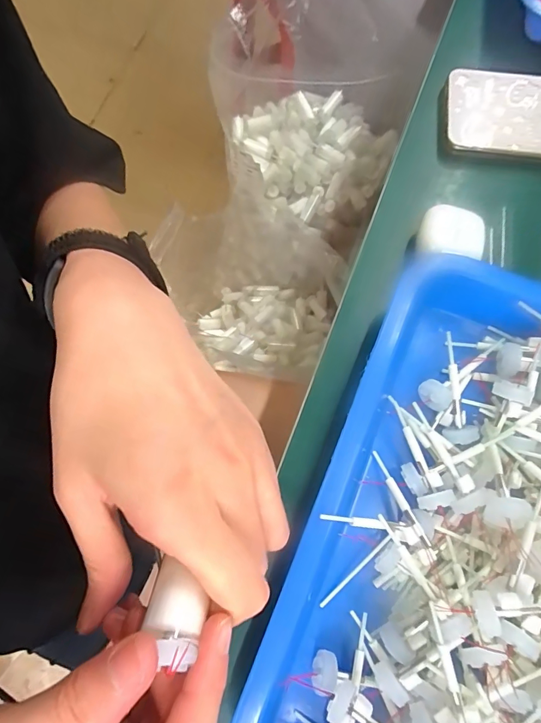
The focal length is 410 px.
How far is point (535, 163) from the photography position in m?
0.340

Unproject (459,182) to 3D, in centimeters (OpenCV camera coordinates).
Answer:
(14.4, -13.0, 34.4)

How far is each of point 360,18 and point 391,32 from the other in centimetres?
6.9

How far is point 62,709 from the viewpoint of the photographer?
103mm

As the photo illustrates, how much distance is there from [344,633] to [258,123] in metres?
0.767

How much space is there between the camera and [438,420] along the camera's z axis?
263 millimetres

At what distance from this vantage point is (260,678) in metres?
0.198

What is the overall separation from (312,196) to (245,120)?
192 millimetres

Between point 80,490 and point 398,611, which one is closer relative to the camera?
point 80,490

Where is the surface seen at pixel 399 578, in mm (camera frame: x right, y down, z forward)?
(74, 127, 222)

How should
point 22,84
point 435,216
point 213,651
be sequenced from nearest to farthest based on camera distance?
point 213,651 → point 22,84 → point 435,216

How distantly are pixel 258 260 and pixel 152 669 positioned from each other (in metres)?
0.822

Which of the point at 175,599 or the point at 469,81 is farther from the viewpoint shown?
the point at 469,81

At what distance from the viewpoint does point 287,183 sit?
0.736 metres

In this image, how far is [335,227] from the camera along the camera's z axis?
2.456ft

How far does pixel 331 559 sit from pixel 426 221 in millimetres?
241

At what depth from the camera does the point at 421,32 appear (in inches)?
25.42

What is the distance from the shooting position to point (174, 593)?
0.423ft

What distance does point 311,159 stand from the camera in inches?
29.01

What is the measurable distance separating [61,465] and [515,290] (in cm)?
27.1

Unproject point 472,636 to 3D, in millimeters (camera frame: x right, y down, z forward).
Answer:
(102, 140, 190)

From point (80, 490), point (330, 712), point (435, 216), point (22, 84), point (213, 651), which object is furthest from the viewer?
point (435, 216)
